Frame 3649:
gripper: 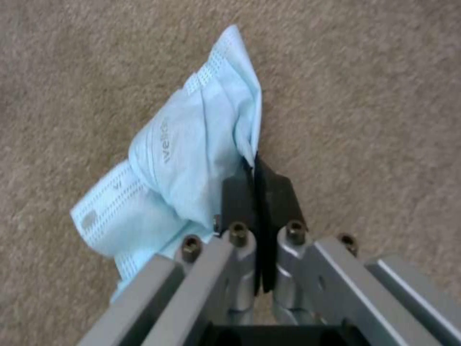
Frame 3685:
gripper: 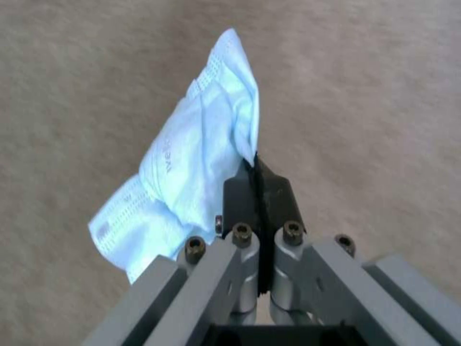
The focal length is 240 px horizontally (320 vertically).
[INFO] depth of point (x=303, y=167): 0.22 metres
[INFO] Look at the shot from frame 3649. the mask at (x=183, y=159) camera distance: 0.13 metres
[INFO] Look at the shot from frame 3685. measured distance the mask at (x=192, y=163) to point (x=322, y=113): 0.15 metres
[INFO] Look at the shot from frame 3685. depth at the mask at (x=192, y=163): 0.13 metres
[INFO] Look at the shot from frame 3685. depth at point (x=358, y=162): 0.22 metres
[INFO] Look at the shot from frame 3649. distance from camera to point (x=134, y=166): 0.14 metres
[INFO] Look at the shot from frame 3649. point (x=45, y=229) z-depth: 0.15 metres
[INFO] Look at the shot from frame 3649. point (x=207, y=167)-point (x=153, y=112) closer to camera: point (x=207, y=167)
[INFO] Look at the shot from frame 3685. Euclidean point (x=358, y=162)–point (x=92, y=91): 0.26 metres
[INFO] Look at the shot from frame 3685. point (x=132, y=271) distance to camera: 0.14 metres
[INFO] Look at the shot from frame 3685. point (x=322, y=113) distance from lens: 0.23 metres
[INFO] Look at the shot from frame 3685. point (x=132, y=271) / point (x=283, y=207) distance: 0.09 metres
